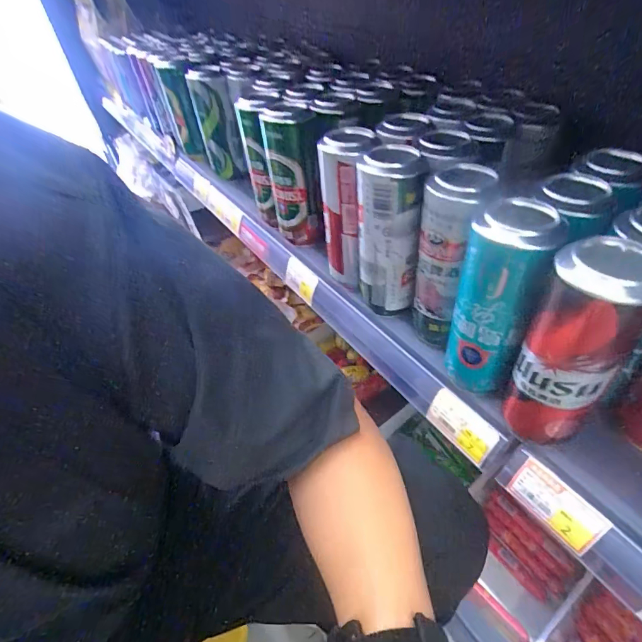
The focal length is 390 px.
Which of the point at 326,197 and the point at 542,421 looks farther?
the point at 326,197

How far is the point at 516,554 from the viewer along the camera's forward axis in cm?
56.4

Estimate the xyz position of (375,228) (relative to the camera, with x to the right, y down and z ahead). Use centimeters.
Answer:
(5.3, -8.4, 37.0)

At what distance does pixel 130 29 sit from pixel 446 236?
1.19m

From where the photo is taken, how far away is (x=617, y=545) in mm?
249

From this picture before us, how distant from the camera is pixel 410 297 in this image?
0.42 meters

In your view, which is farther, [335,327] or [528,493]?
[335,327]

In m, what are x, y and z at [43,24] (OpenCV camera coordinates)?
(-0.851, -0.911, 1.442)

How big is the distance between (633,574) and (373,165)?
14.87 inches

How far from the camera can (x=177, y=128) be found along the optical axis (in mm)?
839

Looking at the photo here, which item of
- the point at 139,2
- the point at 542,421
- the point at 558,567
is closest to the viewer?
the point at 542,421

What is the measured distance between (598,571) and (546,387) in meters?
0.15

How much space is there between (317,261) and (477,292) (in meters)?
0.29

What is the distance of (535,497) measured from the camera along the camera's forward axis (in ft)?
0.96

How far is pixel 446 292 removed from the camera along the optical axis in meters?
0.35

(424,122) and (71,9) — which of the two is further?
(71,9)

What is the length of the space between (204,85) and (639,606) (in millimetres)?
820

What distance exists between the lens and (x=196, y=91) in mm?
681

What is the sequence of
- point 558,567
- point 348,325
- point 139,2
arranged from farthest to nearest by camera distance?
1. point 139,2
2. point 558,567
3. point 348,325

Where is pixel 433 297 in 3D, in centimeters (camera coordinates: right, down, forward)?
(10.8, -2.1, 36.1)

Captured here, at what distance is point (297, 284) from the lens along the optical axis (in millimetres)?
554

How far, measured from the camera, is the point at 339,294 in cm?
49.2

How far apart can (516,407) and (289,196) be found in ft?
1.23
